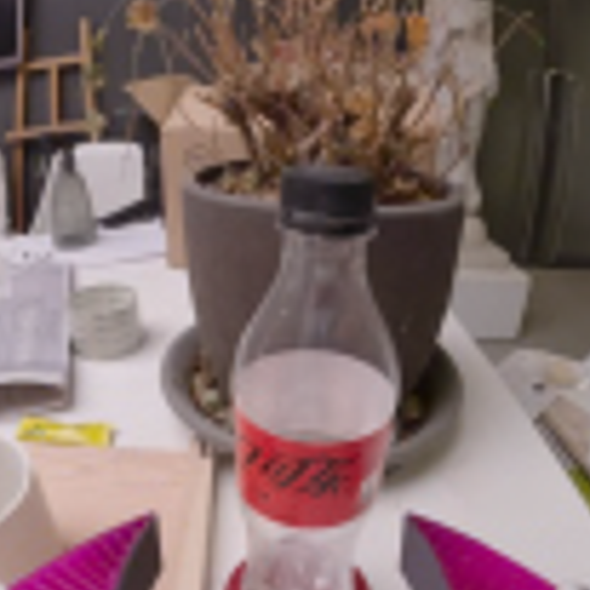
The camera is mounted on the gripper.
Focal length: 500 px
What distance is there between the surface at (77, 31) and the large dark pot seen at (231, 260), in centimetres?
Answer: Roughly 227.0 cm.
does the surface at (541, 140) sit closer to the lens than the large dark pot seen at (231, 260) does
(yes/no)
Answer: No.
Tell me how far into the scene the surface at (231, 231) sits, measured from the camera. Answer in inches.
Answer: Roughly 12.4 in.
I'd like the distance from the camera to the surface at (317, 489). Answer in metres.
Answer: Roughly 0.170 m.
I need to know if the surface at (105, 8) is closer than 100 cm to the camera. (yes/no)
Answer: No.
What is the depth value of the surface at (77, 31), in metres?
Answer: Roughly 1.959 m.
